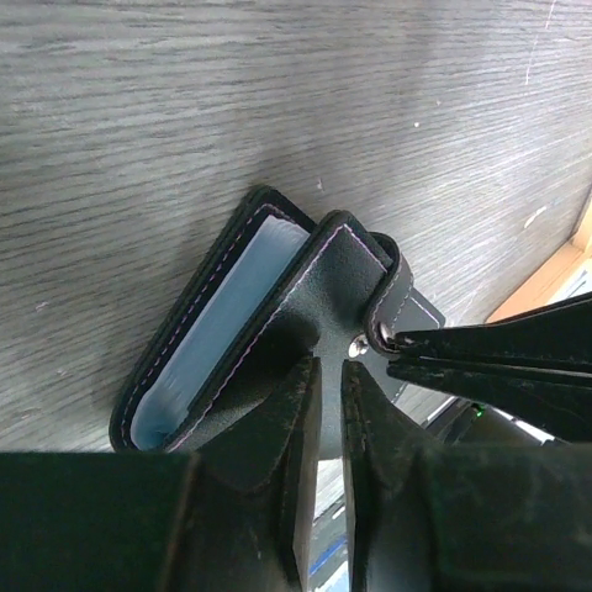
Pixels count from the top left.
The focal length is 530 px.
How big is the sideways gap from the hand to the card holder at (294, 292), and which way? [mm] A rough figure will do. left: 7 millimetres
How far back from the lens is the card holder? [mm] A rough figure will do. 122 millimetres
